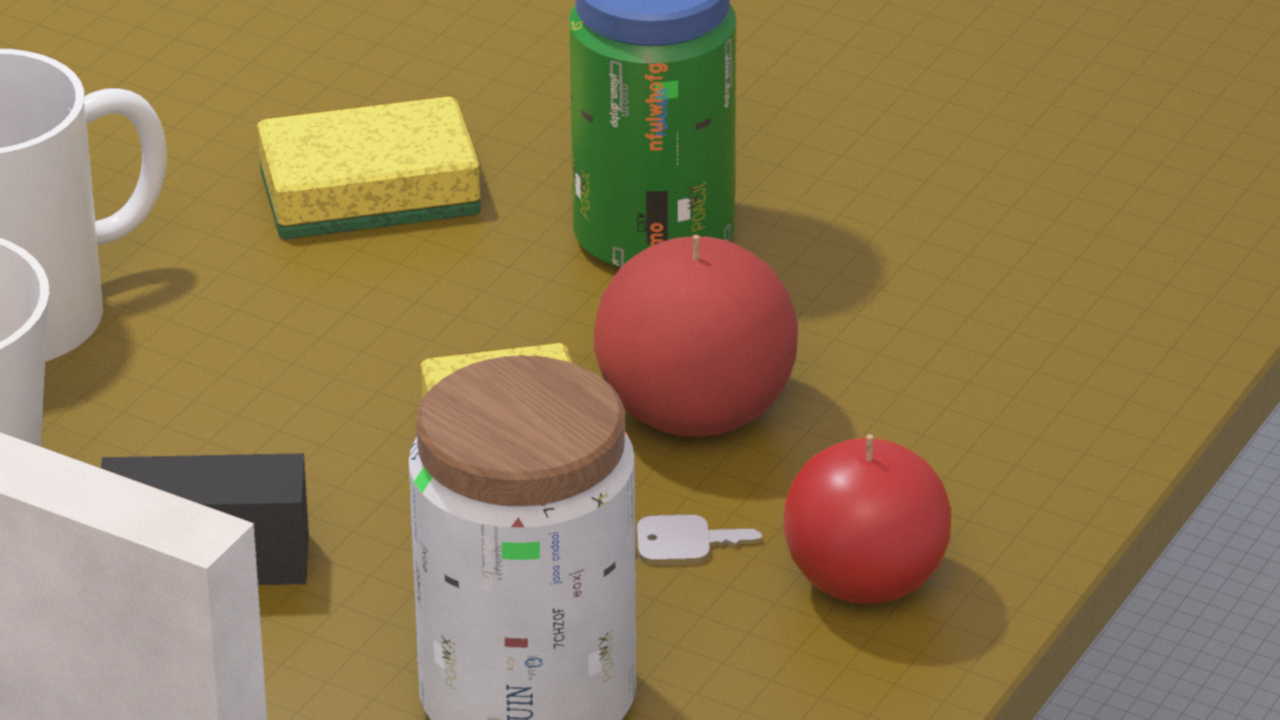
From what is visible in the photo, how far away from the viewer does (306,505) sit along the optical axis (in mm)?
1754

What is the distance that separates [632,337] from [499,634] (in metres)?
0.193

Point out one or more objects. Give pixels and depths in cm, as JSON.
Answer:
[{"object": "jar", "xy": [524, 544], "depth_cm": 159.8}, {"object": "sponge", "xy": [368, 167], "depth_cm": 192.6}]

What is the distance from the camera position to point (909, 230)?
1933mm

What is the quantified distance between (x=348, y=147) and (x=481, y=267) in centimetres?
8.0

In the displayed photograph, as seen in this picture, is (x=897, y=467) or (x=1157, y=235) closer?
(x=897, y=467)

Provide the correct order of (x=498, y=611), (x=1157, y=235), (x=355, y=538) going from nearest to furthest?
(x=498, y=611), (x=355, y=538), (x=1157, y=235)

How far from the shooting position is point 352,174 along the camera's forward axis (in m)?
1.922

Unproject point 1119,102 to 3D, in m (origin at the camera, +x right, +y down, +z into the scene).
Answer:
(0.207, -0.111, 2.012)

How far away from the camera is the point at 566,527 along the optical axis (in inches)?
62.90

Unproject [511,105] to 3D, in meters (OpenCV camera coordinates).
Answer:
(-0.056, -0.110, 2.013)

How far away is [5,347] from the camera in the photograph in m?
1.683

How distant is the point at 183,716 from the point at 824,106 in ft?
2.990

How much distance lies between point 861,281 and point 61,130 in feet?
1.095

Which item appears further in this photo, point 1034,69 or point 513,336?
point 1034,69

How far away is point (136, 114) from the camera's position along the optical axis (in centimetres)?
186.5

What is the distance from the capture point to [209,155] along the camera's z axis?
198.2 centimetres

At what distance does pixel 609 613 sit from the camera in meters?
1.633
